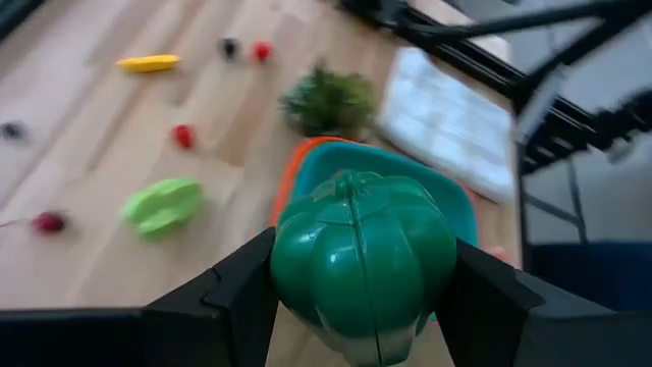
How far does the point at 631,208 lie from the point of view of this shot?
212.7 cm
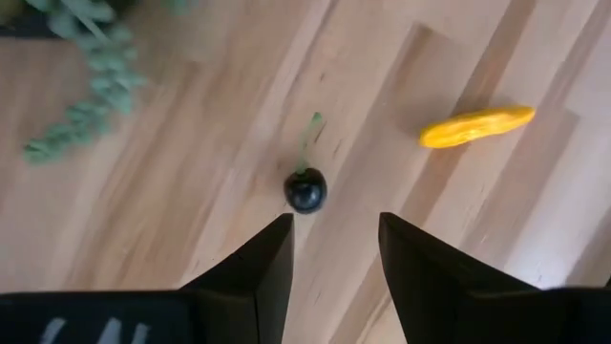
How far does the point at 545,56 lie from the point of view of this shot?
17.4 cm
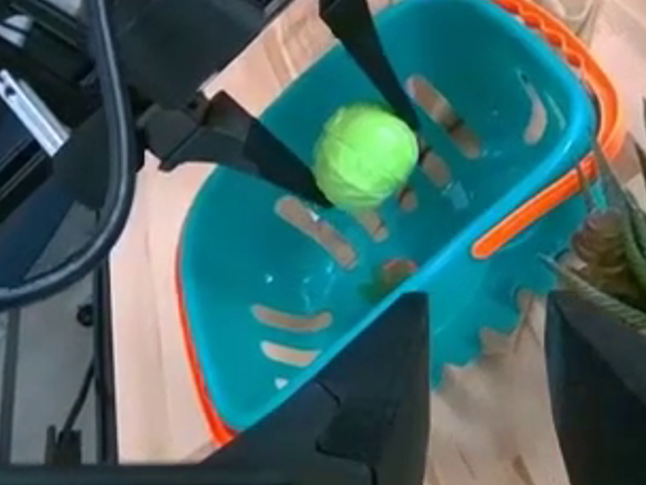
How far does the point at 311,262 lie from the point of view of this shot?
43.3 cm
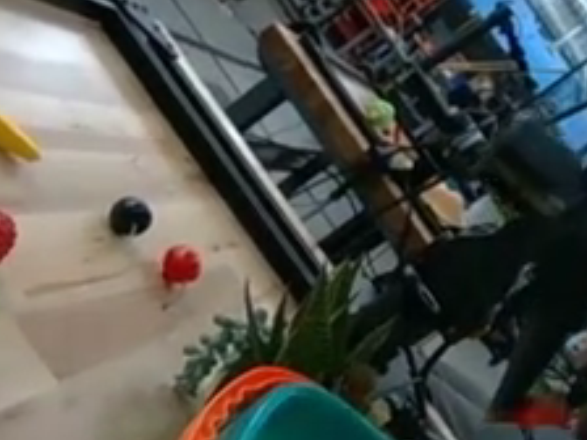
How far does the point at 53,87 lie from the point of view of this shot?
63.7 cm
